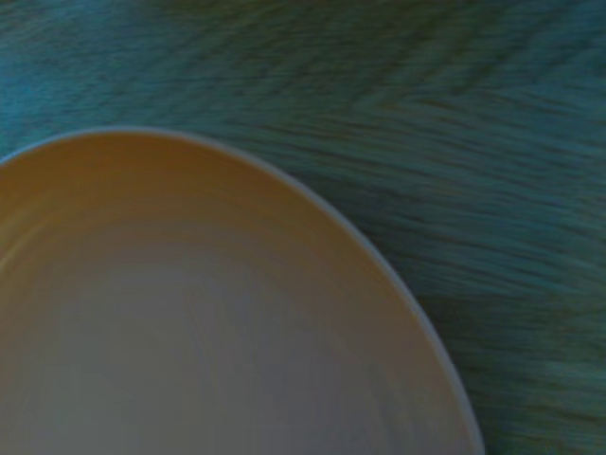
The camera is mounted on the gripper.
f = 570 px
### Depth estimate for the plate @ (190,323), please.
around 0.170 meters

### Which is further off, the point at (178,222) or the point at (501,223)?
the point at (178,222)

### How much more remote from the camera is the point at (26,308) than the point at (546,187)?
around 0.051 meters

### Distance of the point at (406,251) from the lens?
around 0.153 meters

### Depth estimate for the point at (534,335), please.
around 0.141 meters

